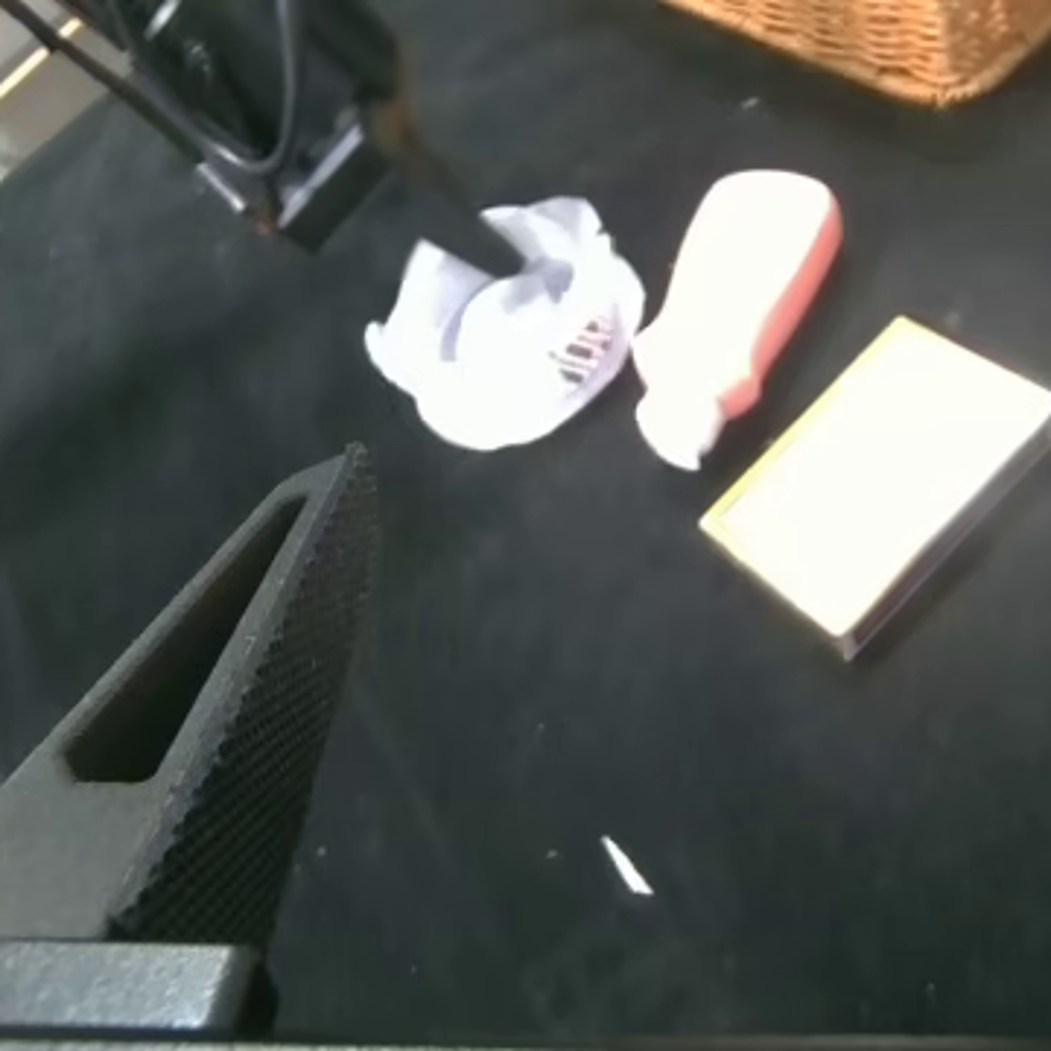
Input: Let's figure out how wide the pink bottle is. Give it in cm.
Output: 4.9 cm
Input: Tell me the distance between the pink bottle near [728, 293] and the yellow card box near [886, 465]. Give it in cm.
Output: 8.8 cm
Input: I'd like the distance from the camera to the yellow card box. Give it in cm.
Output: 28.4 cm
